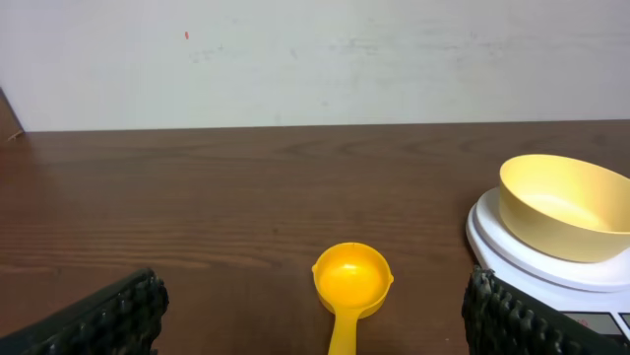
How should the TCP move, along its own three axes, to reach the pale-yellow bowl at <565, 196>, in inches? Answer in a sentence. The fingertips will meet the pale-yellow bowl at <565, 196> after a gripper-frame move of 10.1 inches right, 3.5 inches down and 8.4 inches forward.
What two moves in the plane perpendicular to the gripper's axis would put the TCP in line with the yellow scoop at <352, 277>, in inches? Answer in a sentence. To center the yellow scoop at <352, 277> on the tool axis, the gripper moves 1.3 inches right and 5.4 inches down.
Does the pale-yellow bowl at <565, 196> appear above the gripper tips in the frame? Yes.
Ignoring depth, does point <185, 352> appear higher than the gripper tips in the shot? No.
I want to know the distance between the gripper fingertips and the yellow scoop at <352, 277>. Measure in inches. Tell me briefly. 8.1 inches, roughly.
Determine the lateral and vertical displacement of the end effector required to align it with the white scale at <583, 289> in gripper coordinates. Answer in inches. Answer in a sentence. To line the gripper up with the white scale at <583, 289> in its own frame, it should move 8.6 inches right and 4.9 inches down.
